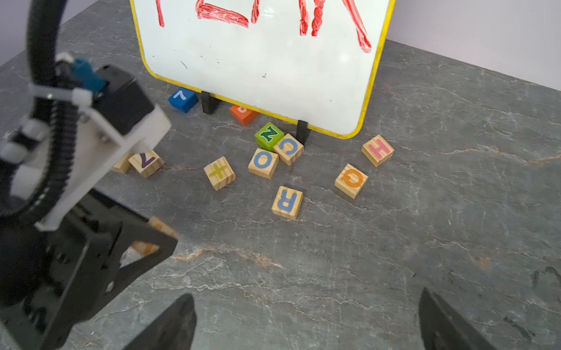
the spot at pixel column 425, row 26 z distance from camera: 40.7 centimeters
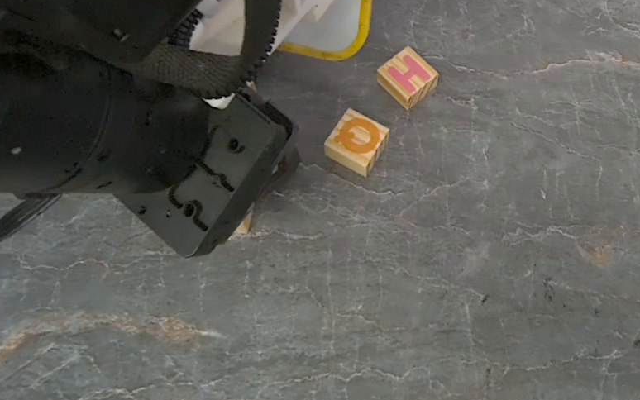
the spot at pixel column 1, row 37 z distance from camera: 14.6 centimeters
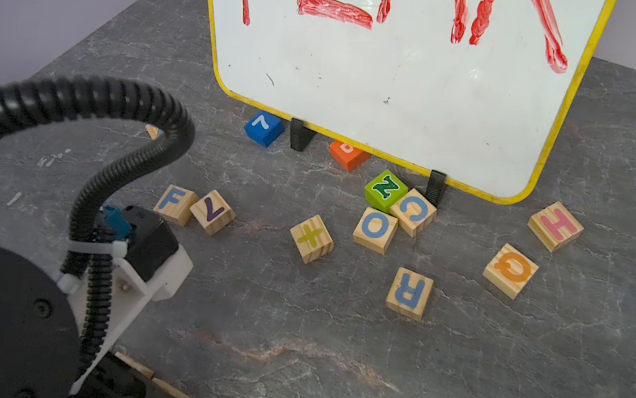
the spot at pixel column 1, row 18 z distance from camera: 53.5 centimeters
